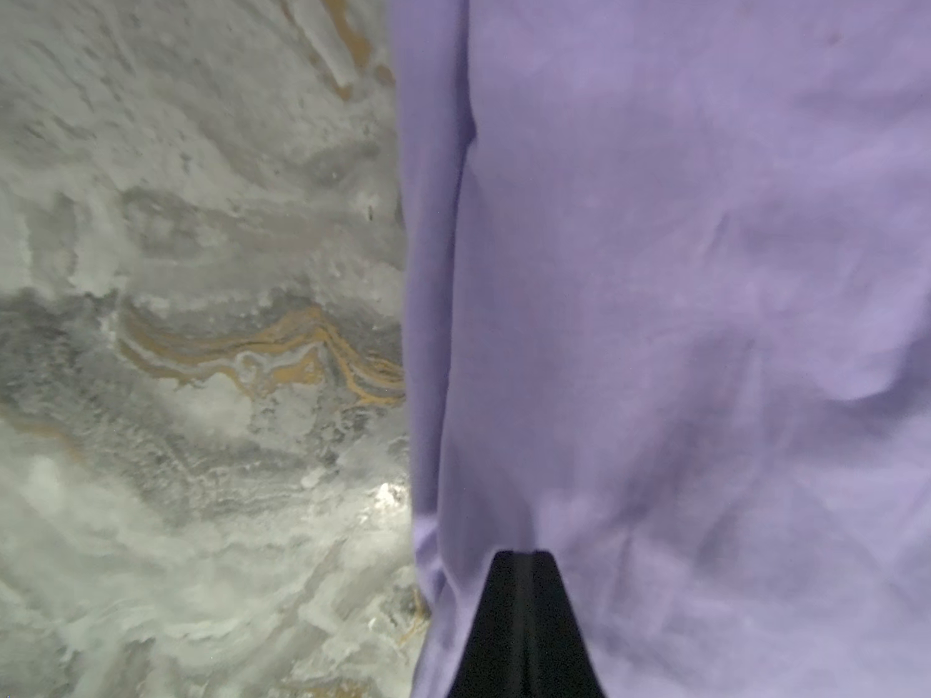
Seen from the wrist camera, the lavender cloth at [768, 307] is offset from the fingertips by 52 millimetres to the right.
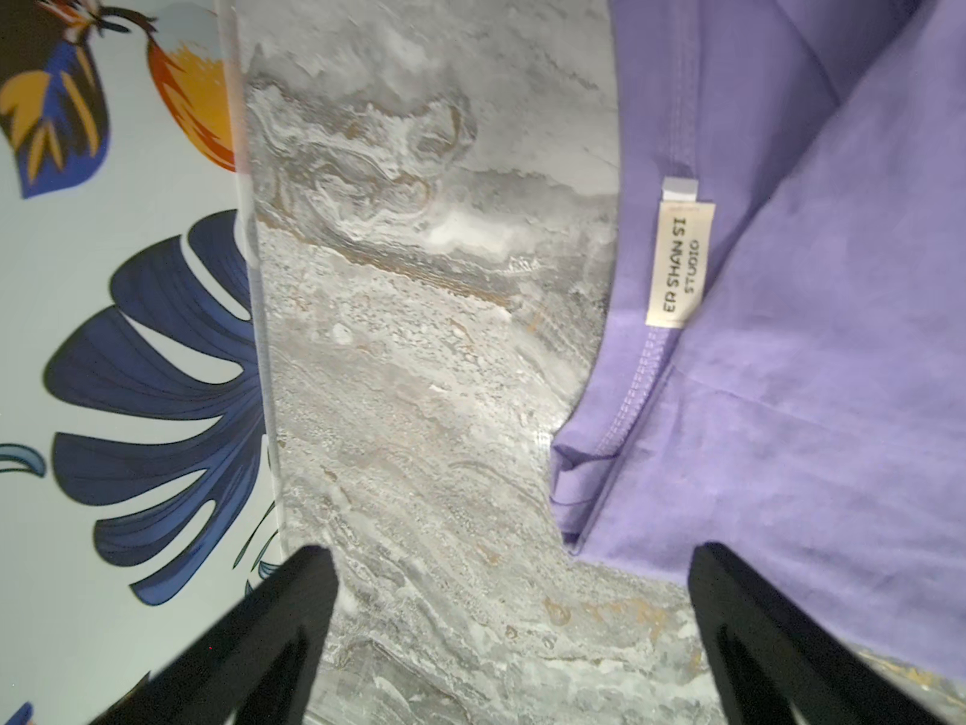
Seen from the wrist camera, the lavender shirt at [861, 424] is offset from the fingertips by 118 millimetres to the right.
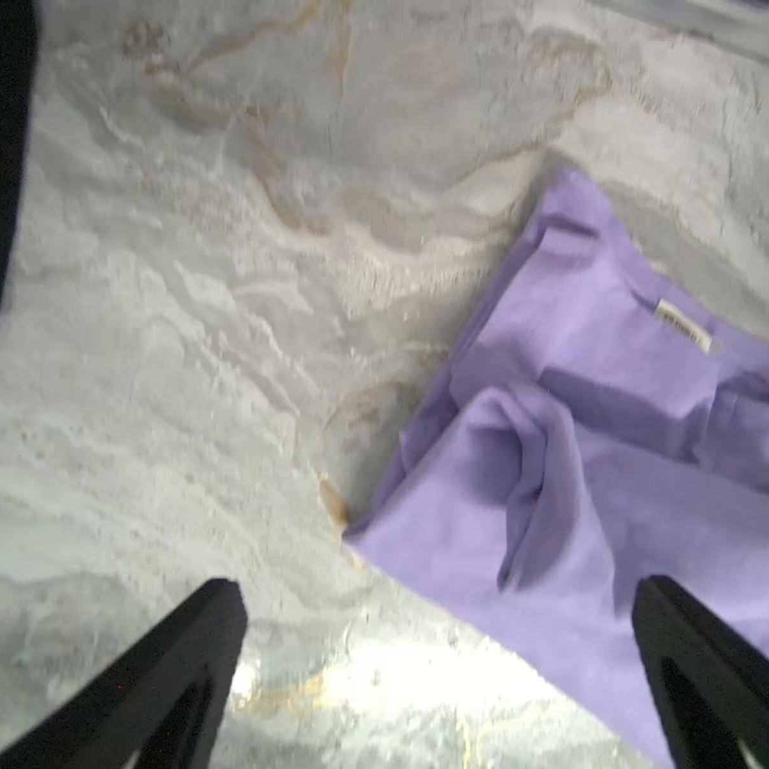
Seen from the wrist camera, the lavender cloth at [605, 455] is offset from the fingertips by 80 millimetres to the right.
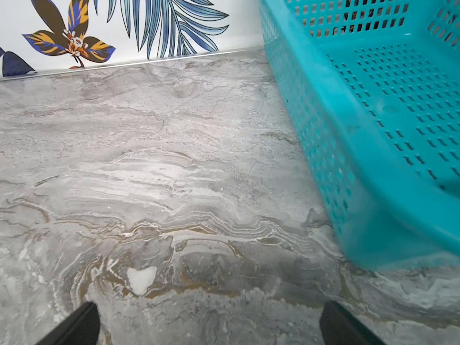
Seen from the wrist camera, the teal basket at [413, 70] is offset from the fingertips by 228 millimetres to the right.
